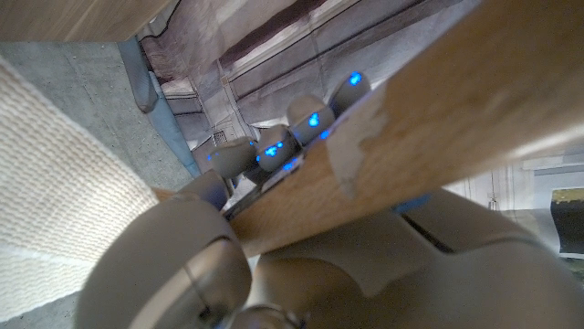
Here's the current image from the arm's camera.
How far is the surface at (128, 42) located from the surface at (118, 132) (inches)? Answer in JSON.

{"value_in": 11.5}

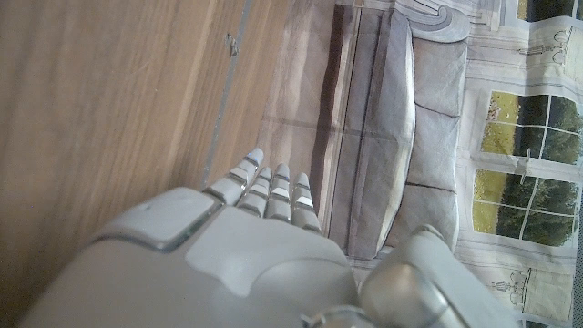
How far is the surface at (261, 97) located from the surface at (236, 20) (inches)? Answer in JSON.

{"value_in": 8.8}

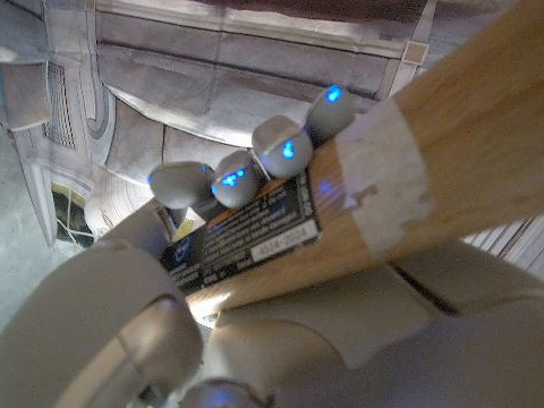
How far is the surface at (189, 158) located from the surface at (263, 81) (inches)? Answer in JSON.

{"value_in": 8.0}

